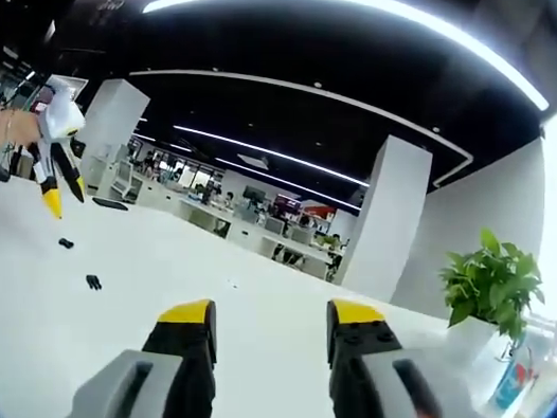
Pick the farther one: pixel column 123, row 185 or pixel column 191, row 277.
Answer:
The more distant is pixel column 123, row 185.
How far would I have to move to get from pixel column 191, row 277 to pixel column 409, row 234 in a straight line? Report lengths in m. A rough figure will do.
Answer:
Roughly 2.3 metres in a straight line.
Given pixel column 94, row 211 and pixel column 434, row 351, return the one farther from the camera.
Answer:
pixel column 94, row 211
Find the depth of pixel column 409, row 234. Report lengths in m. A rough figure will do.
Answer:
About 2.1 metres from the camera.
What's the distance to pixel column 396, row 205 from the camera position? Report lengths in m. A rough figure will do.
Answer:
Pixel column 396, row 205 sits about 2.2 metres away.
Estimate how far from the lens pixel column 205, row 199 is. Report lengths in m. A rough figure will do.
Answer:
The depth is 3.2 metres.
